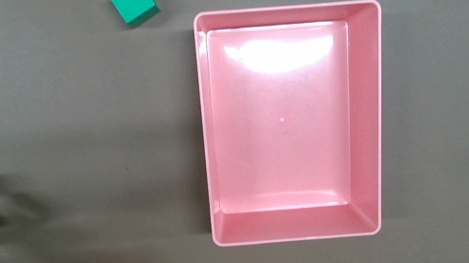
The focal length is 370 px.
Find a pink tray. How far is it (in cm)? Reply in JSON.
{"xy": [292, 73], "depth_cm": 57.7}
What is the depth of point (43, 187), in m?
0.613
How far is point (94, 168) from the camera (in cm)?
60.6
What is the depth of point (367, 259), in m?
0.642
